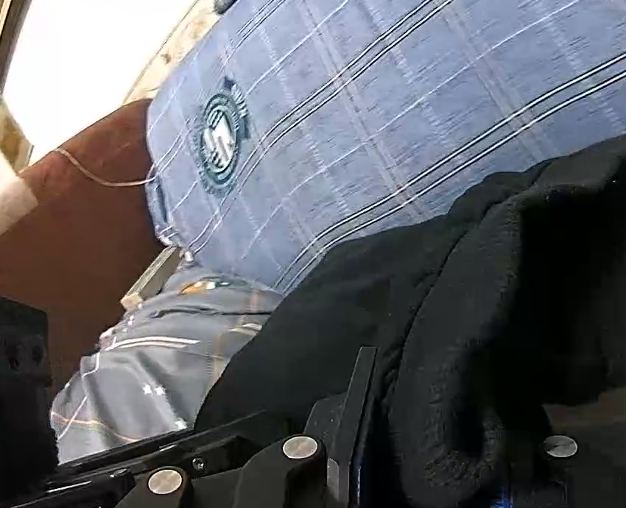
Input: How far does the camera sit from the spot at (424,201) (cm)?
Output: The camera is 49.3 cm from the spot at (424,201).
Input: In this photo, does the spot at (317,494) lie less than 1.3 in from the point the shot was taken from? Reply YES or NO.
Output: NO.
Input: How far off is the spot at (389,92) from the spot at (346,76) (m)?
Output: Around 0.062 m.
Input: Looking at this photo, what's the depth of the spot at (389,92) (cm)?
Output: The depth is 47.8 cm.
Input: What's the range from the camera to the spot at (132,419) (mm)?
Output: Its depth is about 538 mm.
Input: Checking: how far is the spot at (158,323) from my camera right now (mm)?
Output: Approximately 679 mm.
